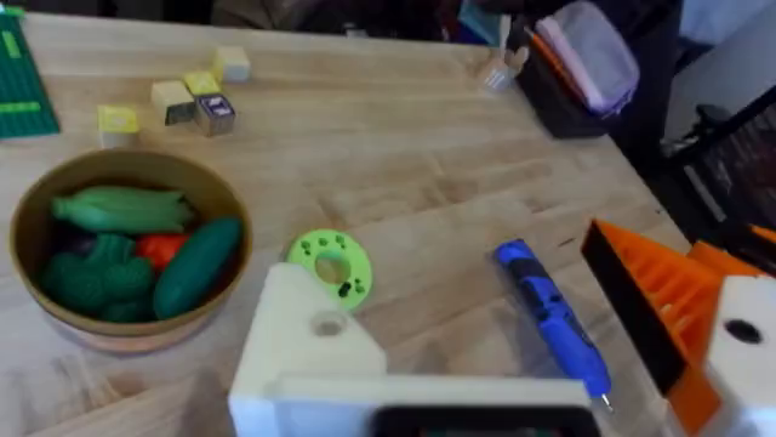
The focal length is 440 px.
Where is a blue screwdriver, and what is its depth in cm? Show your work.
Position in the image: (552, 328)
Edge pixels: (503, 242), (610, 408)
Size in the image = √((610 − 503)² + (408 − 242)²) = 197 px
Physical size ≈ 23.5 cm
Depth = focal length × physical size / size in the image = 440 × 23.5 / 197 = 52.5 cm
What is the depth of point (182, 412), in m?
0.335
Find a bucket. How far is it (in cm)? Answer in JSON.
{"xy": [123, 334], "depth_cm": 27.3}
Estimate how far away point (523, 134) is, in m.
0.770
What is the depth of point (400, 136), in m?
0.616
